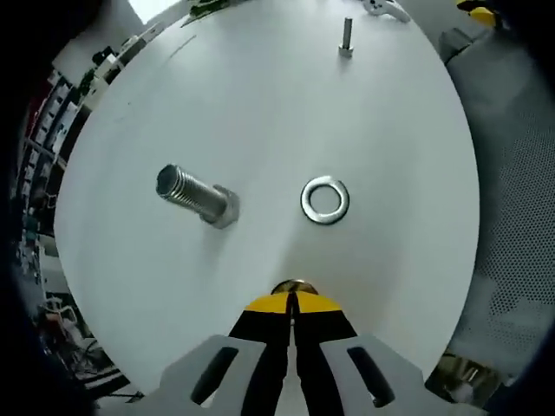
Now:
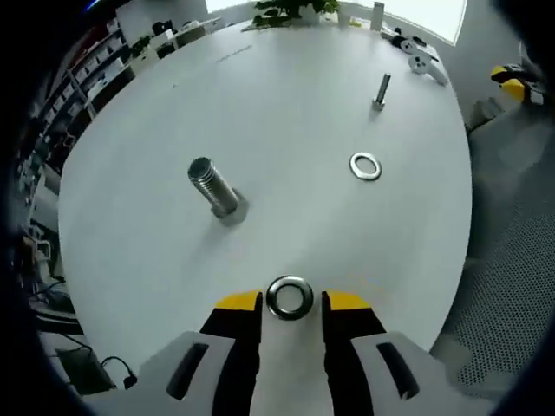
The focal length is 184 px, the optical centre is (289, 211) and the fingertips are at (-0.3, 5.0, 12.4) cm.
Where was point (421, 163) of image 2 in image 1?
[407, 102]
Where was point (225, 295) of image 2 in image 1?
[253, 298]
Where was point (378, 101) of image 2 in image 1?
[345, 48]
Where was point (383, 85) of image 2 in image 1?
[346, 30]
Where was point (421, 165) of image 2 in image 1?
[408, 104]
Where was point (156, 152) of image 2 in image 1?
[130, 176]
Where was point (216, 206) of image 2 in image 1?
[202, 213]
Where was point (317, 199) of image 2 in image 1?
[308, 170]
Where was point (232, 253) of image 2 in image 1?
[234, 257]
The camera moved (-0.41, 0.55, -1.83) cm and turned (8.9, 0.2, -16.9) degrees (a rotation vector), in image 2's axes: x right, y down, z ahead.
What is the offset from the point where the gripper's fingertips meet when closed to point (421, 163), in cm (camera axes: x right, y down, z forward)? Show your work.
Match in image 1: (407, 102)
Lens distortion: too large to triangulate
Depth ~ 17.7 cm
Right of the camera ~ 16.2 cm
Down from the camera ~ -5.9 cm
From the fingertips = (right, down, depth) - fingertips = (16.2, -5.9, 17.7) - (-0.3, 5.0, 12.4) = (16.5, -10.9, 5.3) cm
Would the fingertips close on that exact spot? no
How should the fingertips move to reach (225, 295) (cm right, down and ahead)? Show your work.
Match in image 1: (253, 298)
Lens distortion: too large to triangulate
Depth ~ 13.4 cm
Right of the camera ~ -5.3 cm
Down from the camera ~ 7.0 cm
From the fingertips = (right, down, depth) - fingertips = (-5.3, 7.0, 13.4) - (-0.3, 5.0, 12.4) = (-5.0, 2.0, 1.0) cm
Would the fingertips close on that exact spot? no
